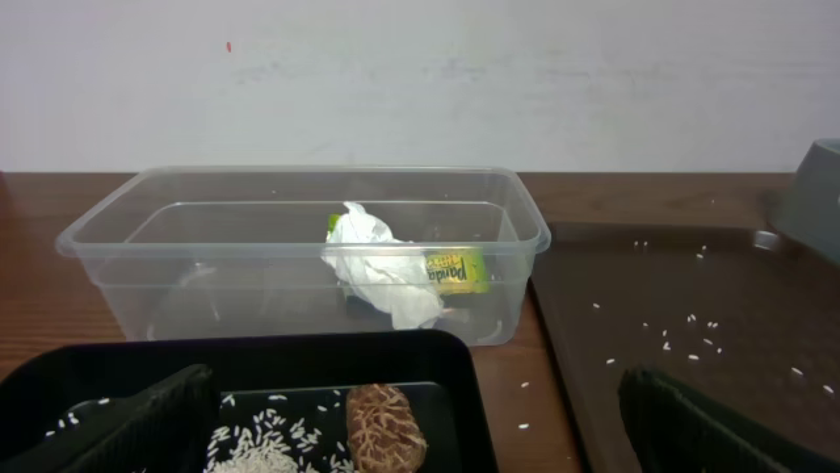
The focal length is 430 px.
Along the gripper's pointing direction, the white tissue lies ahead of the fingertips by 167 mm.
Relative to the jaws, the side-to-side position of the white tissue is 24 mm left.
